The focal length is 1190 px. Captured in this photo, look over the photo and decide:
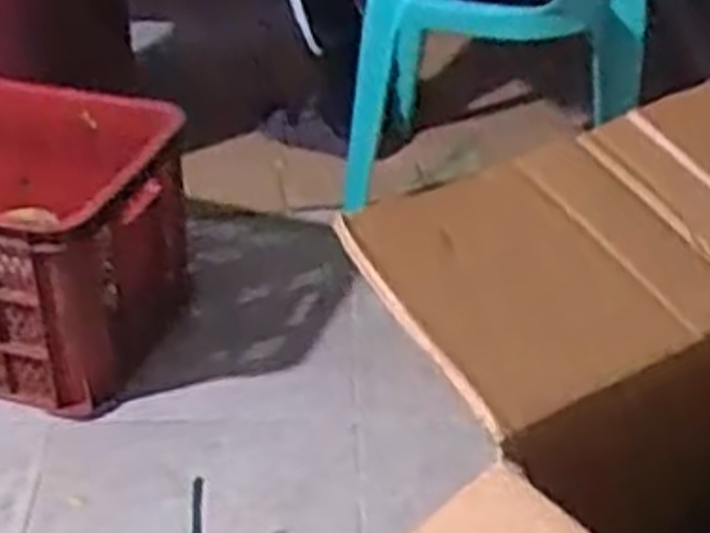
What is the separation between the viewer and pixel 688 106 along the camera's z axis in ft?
2.435

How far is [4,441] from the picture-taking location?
1510 mm

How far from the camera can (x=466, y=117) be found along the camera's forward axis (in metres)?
2.399

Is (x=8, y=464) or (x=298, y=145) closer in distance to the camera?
(x=8, y=464)

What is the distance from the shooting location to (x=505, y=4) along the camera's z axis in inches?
68.54

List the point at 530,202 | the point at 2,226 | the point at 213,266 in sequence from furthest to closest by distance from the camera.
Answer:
the point at 213,266, the point at 2,226, the point at 530,202

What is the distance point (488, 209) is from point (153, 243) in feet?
3.426

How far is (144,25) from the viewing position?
256.1 centimetres

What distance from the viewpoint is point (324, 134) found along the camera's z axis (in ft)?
6.931

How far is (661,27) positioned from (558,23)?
0.801 meters

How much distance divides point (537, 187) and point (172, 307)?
1103 millimetres

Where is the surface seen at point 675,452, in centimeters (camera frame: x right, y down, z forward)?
(16.9, 9.9, 64.2)

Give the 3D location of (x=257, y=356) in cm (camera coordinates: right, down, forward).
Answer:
(-14.2, 13.1, 171.7)

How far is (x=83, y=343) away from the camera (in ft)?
5.057

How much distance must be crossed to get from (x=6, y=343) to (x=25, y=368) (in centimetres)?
4.1

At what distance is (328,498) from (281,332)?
0.952ft

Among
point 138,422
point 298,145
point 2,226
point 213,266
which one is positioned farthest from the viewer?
point 298,145

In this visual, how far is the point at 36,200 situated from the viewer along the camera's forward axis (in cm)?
184.2

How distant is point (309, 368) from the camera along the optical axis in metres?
1.663

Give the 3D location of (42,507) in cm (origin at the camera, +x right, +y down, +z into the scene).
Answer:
(-38.4, 29.6, 144.1)

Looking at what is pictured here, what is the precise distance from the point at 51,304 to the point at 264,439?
1.104 feet

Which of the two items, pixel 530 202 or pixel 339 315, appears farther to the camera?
pixel 339 315

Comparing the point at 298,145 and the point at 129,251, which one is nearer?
the point at 129,251
